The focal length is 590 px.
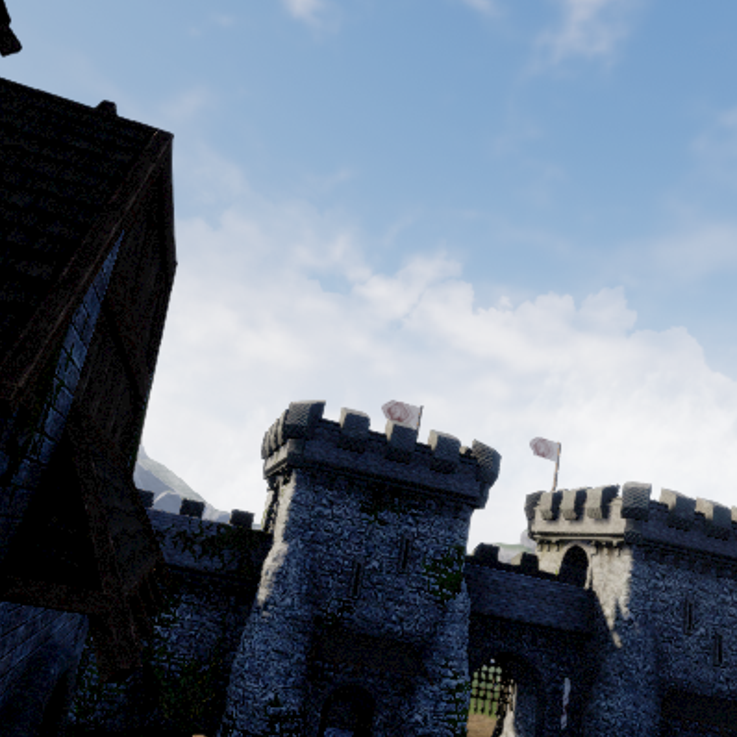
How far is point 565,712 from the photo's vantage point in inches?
1291

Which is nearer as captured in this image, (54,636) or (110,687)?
(54,636)

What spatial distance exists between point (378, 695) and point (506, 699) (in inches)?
485

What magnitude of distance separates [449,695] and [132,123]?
97.1ft

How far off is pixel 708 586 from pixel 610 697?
29.6 ft

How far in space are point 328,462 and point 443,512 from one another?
6865 millimetres

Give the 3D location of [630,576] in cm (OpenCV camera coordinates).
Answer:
(1470, 1193, 3368)

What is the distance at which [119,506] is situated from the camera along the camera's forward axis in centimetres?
610

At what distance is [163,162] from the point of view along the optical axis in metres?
5.87

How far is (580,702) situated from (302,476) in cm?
2170

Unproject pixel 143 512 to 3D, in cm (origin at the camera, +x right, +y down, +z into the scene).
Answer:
(-342, 219, 858)

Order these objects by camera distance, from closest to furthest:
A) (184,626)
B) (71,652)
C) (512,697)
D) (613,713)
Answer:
(71,652) < (184,626) < (613,713) < (512,697)

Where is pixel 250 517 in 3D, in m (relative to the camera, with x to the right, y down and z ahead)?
(-7.20, 9.10, 34.74)

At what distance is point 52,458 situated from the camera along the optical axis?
415 cm

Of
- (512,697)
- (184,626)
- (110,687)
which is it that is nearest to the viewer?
(110,687)

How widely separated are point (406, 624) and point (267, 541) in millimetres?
8331

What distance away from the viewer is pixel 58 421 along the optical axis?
407cm

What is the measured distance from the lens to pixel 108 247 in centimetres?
435

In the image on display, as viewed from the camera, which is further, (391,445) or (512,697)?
(512,697)

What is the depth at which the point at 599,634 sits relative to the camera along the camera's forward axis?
3444cm

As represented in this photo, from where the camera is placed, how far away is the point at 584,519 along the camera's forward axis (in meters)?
38.0

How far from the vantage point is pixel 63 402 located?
411 centimetres

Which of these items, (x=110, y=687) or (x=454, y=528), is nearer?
(x=110, y=687)
